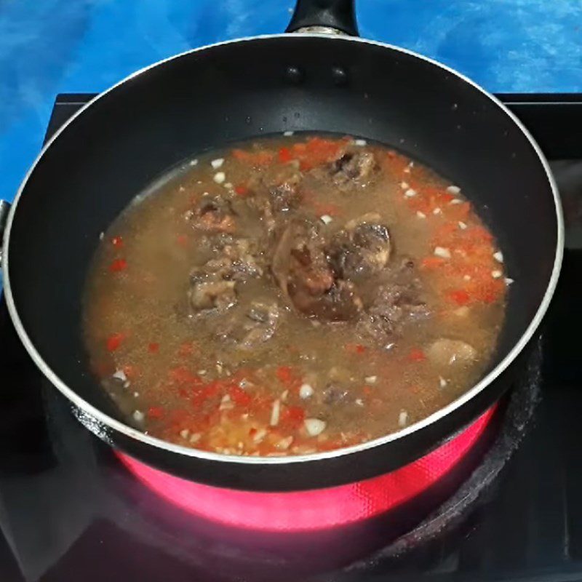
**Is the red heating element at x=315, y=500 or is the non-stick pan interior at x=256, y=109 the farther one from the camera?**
The non-stick pan interior.

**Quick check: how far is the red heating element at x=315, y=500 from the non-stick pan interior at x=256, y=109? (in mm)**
292 mm.

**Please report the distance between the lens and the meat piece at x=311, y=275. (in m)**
0.655 m.

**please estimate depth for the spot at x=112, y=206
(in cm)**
74.8 cm.

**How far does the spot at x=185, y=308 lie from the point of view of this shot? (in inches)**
26.7 in.

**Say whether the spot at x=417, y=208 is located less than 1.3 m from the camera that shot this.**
Yep.

